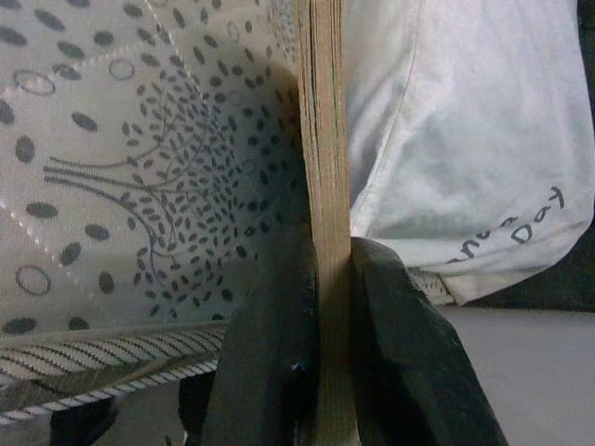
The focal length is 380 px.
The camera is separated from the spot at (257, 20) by 7.8 inches.
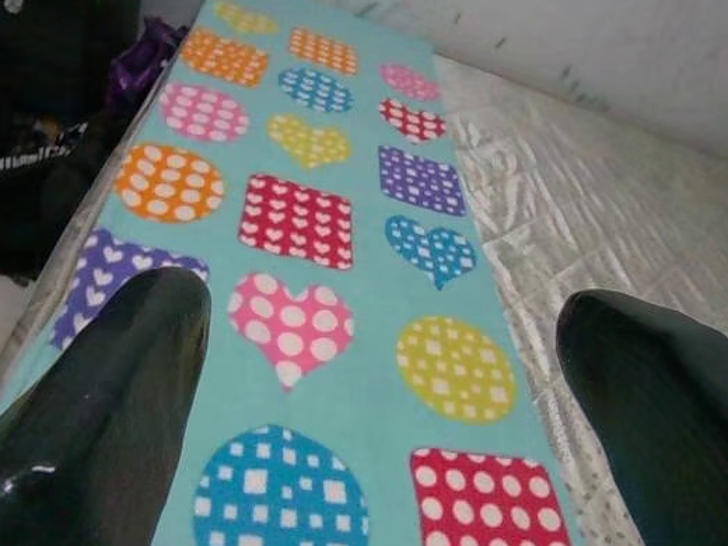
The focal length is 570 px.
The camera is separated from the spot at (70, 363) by 2.7 inches.
